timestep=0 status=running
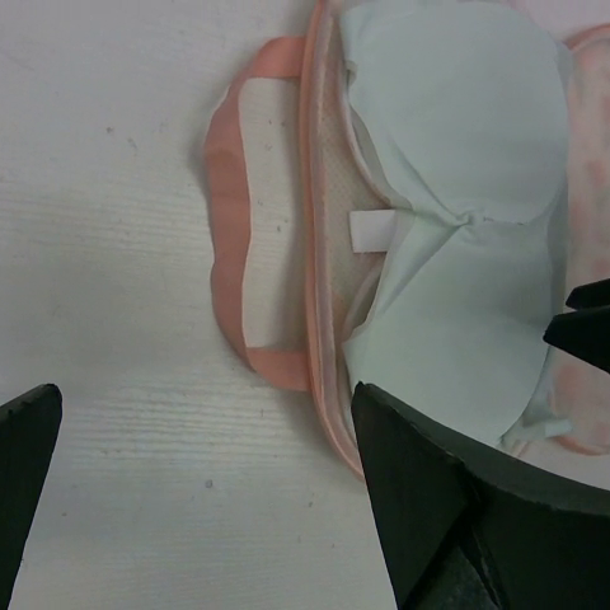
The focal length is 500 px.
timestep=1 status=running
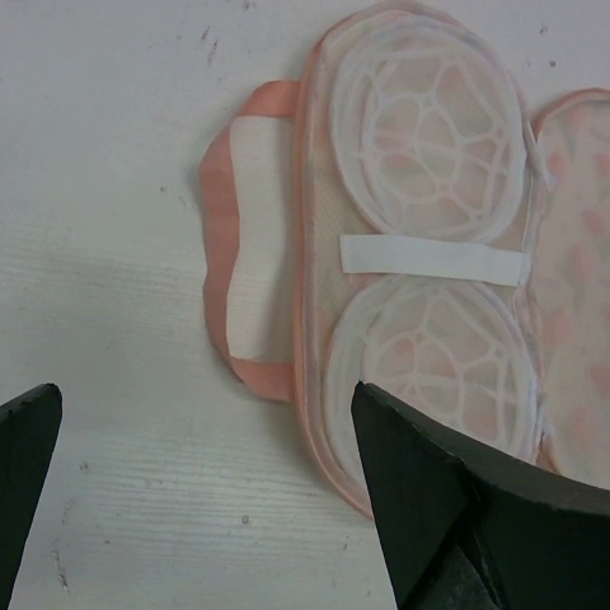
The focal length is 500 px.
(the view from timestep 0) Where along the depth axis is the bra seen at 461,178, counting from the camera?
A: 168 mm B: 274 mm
B
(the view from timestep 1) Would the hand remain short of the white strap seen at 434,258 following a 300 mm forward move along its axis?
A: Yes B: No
B
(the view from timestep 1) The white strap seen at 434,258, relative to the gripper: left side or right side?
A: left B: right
B
